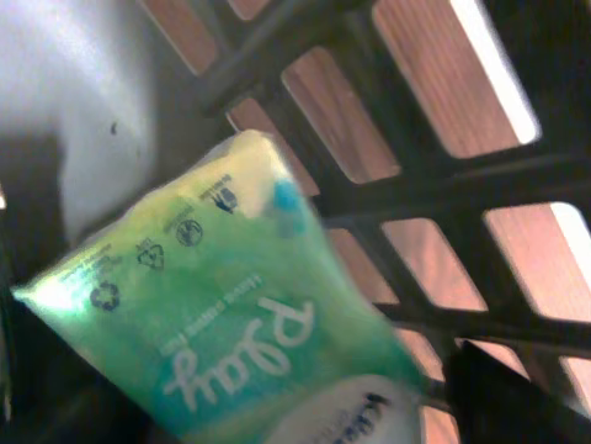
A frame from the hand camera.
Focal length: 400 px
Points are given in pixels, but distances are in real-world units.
- how far is it the point at (110, 357) to the point at (456, 407)
- 0.074 m
- How far away does the point at (456, 407) sit from the point where this was shot?
- 0.090 m
- Is the point at (52, 384) out past 0.2 m from the camera? Answer yes or no.
- no
